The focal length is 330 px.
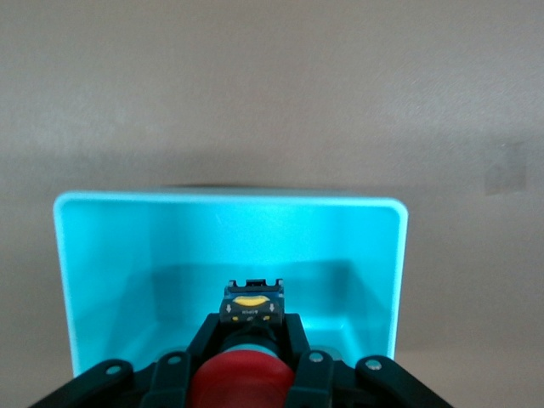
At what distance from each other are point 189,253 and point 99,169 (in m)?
0.08

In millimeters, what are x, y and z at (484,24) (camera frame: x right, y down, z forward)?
(114, -100, 177)

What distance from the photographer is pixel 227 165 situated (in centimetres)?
19.7

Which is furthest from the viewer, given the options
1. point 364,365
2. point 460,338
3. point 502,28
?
point 460,338

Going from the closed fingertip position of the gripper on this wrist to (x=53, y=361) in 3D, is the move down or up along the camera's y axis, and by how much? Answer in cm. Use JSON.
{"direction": "down", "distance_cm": 4.5}

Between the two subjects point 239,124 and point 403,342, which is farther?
point 403,342

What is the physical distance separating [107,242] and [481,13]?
0.753 ft

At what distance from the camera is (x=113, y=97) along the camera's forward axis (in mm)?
192

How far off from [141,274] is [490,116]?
0.733ft

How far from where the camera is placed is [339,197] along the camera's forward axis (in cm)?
13.2

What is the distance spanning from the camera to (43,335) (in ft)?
0.73

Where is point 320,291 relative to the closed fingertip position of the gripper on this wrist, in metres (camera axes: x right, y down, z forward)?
(0.040, -0.010, 0.044)

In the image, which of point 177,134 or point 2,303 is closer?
point 177,134

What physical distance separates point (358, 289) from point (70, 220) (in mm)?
152

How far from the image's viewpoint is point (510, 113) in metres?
0.18

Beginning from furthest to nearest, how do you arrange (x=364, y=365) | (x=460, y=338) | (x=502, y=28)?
(x=460, y=338), (x=502, y=28), (x=364, y=365)

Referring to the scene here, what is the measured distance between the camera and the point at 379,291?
15.4 cm

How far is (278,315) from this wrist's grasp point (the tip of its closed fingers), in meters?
0.03

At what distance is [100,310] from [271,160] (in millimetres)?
119

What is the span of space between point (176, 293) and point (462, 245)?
0.18 m

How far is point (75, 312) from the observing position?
14.2 centimetres

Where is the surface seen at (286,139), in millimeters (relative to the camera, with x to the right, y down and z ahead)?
(7, -40, 193)

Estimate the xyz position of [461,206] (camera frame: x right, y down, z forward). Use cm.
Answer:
(11.2, 0.0, 19.7)

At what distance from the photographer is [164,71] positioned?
0.617 ft

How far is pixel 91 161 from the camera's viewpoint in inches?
7.85

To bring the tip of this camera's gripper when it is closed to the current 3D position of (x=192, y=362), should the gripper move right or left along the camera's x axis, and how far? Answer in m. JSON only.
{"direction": "left", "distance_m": 0.019}
